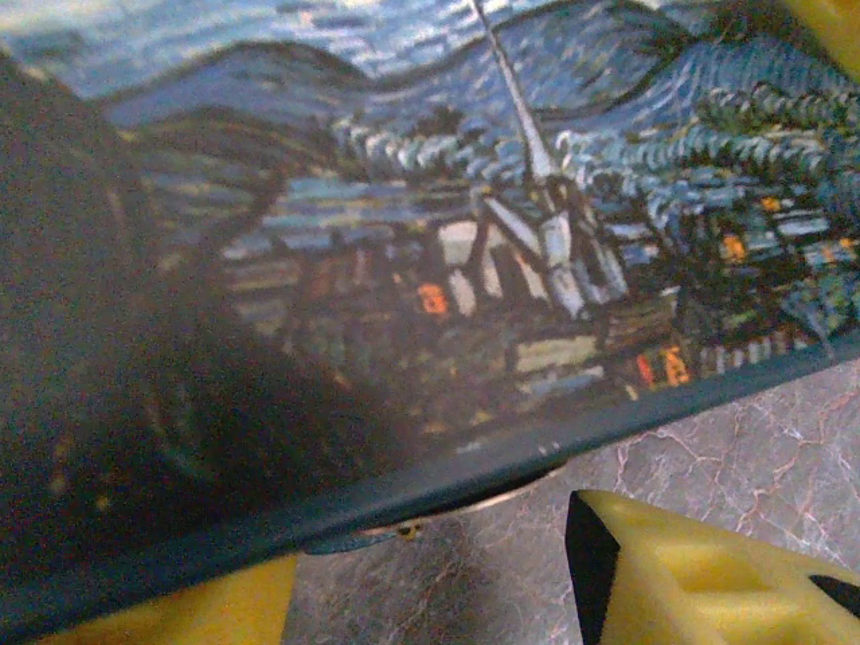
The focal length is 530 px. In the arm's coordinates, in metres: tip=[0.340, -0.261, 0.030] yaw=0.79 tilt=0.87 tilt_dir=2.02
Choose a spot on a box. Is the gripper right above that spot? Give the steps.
Box: pixel (511, 269)
Going straight down, the gripper lands at: (403, 519)
Gap right in the picture ≈ -0.014 m, ignoring height (the point only appears right of the landing spot because of the viewpoint)
Gap up in the picture ≈ 0.020 m
Picture right, in the arm's axes = (cos(yaw), sin(yaw)) = (cos(0.79), sin(0.79)) = (0.704, 0.710)
Picture up, in the arm's axes = (-sin(yaw), cos(yaw)) = (-0.710, 0.704)
Move = gap right × picture right + gap up × picture up = -0.014 × (0.704, 0.710) + 0.020 × (-0.710, 0.704) = (-0.024, 0.004) m
Target = tip + move = (0.340, -0.261) + (-0.024, 0.004) = (0.316, -0.257) m
Distance to move = √((-0.024)² + 0.004²) = 0.024 m
Lined up (within 0.02 m)? 0.024 ≥ 0.02, so no
